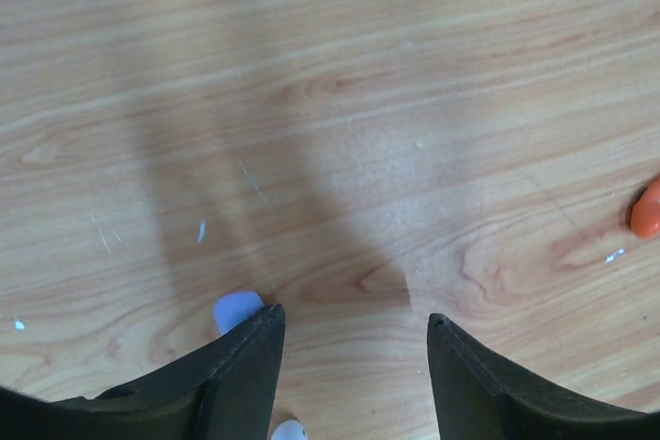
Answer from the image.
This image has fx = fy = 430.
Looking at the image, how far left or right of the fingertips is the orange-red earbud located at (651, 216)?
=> 11.7 cm to the right, roughly.
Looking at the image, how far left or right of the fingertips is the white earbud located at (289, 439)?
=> 2.3 cm to the left, roughly.
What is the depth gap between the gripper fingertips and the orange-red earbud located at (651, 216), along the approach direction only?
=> The orange-red earbud located at (651, 216): 4.1 cm.
